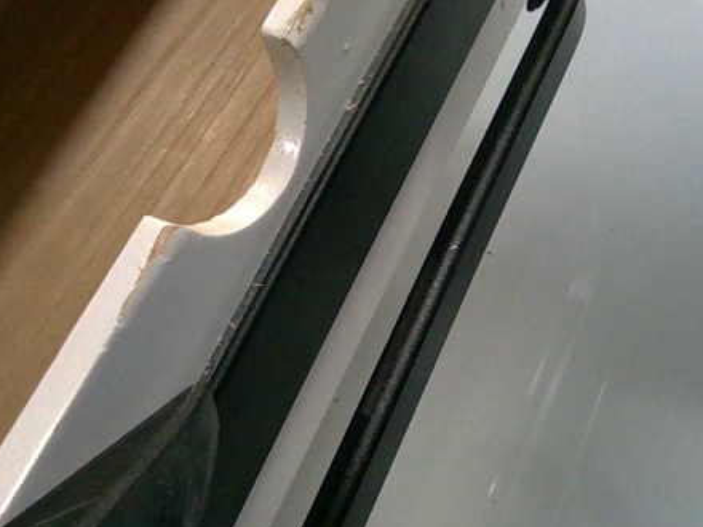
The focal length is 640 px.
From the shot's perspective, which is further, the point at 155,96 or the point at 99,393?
the point at 155,96

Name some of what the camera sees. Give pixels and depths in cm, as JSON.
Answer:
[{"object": "bar handle", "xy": [443, 275], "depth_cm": 12.4}]

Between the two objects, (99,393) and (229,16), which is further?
(229,16)

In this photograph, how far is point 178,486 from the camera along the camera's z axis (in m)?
0.088

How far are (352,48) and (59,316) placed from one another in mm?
127

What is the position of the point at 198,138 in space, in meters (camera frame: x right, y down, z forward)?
(-0.049, -0.041, 0.214)

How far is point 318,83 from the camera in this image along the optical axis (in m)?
0.130

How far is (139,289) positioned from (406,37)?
0.266 feet

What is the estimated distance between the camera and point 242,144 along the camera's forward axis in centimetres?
20.6

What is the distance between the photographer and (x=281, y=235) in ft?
0.432

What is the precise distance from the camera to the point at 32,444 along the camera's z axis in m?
0.102

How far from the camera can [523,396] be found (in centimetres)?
27.8

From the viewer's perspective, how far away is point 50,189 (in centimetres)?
22.9

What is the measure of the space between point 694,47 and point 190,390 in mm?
334

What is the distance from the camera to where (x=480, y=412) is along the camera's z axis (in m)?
0.282

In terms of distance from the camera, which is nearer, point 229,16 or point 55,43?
point 229,16

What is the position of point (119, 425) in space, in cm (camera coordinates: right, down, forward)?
(-3.9, 2.8, 11.1)

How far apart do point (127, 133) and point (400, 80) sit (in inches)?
4.74
